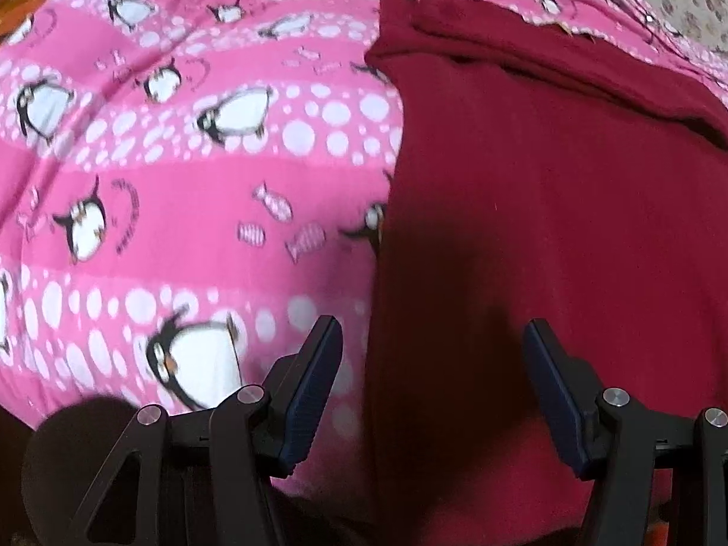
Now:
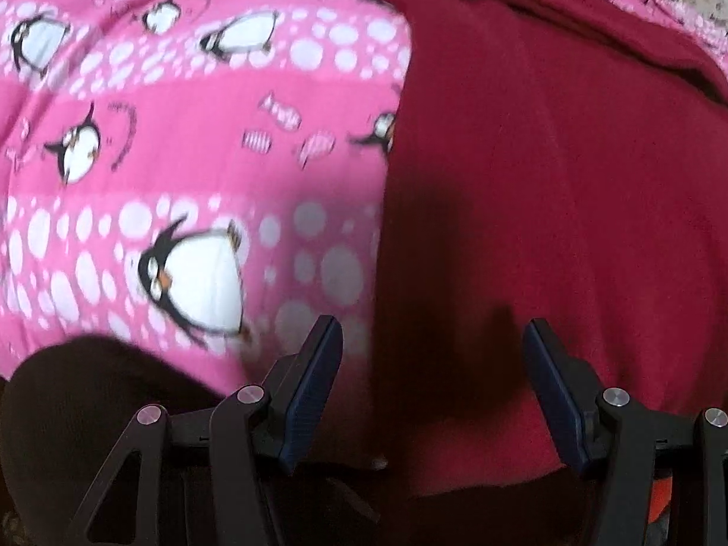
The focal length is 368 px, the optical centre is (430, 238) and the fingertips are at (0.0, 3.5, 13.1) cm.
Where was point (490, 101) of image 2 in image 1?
[481, 185]
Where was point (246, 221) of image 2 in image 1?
[243, 315]
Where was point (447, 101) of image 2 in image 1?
[437, 188]
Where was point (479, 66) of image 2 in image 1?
[471, 147]
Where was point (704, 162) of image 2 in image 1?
[708, 220]
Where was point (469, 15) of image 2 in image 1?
[463, 83]
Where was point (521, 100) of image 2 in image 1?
[514, 180]
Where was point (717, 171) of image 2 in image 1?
[721, 228]
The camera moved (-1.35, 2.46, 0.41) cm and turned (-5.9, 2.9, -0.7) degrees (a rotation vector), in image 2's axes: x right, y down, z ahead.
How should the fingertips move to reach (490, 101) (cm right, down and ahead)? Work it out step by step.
Match in image 1: (481, 185)
Lens distortion: too large to triangulate
Depth by eye ≈ 17.3 cm
Right of the camera ≈ 3.0 cm
Down from the camera ≈ -6.8 cm
Offset = (right, down, depth) − fingertips = (3.0, -6.8, 17.3) − (0.0, 3.5, 13.1) = (3.0, -10.3, 4.2) cm
Would the fingertips close on that exact spot? no
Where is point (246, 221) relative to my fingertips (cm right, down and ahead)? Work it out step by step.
Match in image 1: (243, 315)
Lens distortion: too large to triangulate
Depth by eye ≈ 13.6 cm
Right of the camera ≈ -7.5 cm
Down from the camera ≈ -0.7 cm
Offset = (right, down, depth) − fingertips = (-7.5, -0.7, 13.6) − (0.0, 3.5, 13.1) = (-7.5, -4.2, 0.5) cm
Would the fingertips close on that exact spot? no
